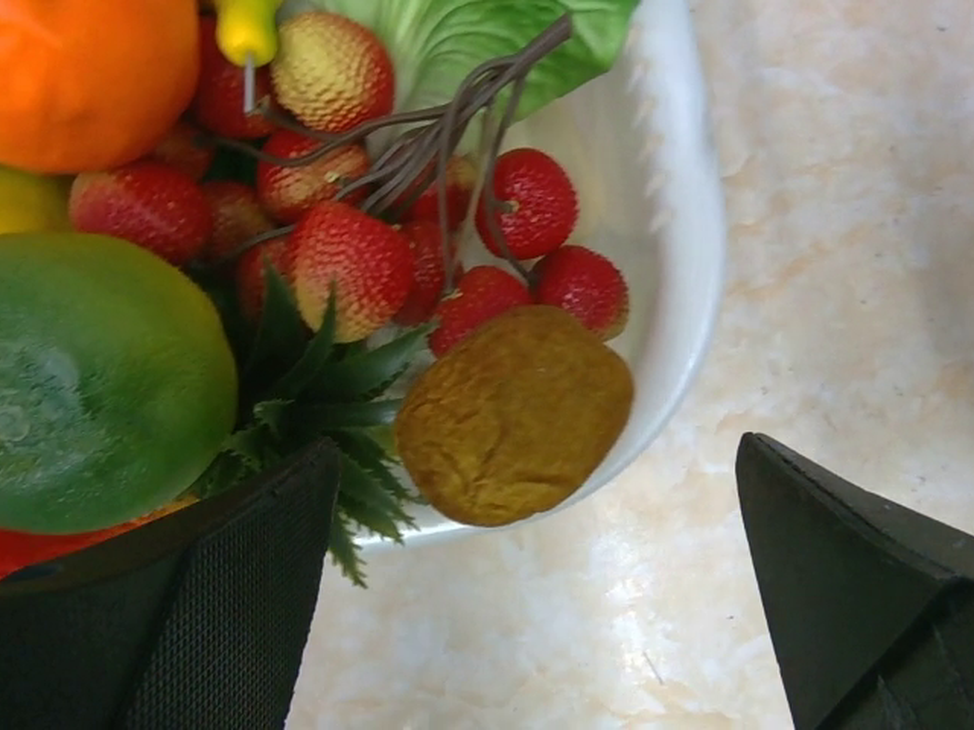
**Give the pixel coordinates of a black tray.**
I can't answer that: there isn't a black tray in the photo.

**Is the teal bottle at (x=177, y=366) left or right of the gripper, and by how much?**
I don't see any teal bottle in this image.

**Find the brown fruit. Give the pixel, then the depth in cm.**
(x=513, y=414), 16.6cm

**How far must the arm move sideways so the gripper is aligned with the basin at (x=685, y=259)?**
Right 4.3cm

